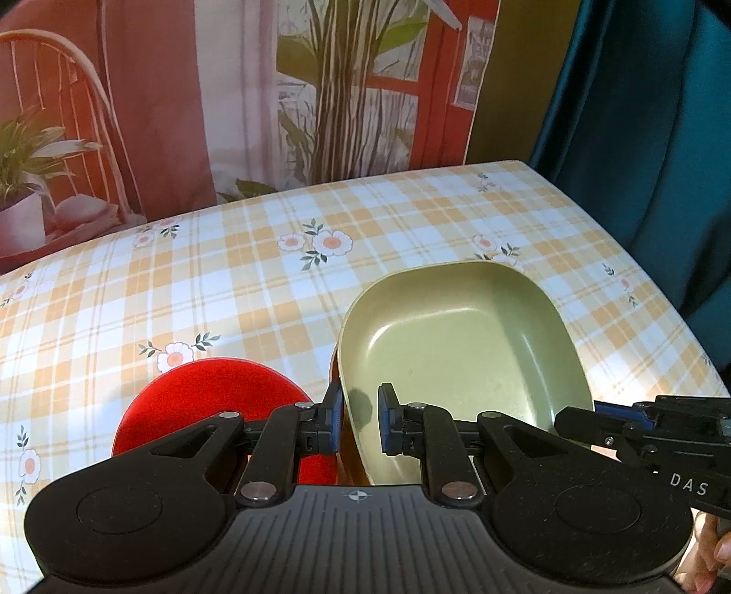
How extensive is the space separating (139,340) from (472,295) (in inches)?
9.99

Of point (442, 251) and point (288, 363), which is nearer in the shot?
point (288, 363)

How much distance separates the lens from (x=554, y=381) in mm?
188

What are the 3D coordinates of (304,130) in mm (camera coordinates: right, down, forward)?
(-71, -230, 396)

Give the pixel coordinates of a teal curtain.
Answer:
(649,137)

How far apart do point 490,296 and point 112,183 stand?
46.2cm

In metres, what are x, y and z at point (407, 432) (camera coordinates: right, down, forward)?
(0.015, 0.039, 0.102)

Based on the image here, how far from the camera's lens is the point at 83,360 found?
216 mm

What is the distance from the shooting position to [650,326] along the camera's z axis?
0.288 m

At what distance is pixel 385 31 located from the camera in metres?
0.313

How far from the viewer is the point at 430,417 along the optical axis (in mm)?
99

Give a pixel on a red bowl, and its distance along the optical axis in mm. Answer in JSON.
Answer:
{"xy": [215, 402], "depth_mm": 180}

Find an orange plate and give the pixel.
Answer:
(350,462)

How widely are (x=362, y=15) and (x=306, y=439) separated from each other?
1.398 feet

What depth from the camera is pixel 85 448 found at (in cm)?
17.3

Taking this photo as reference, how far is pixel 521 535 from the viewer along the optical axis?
0.146 ft

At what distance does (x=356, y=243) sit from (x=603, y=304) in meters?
0.275

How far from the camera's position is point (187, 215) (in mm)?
354

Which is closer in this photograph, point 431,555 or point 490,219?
point 431,555

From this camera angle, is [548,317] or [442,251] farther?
[442,251]

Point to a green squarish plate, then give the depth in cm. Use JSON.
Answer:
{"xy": [462, 347], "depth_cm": 20.1}
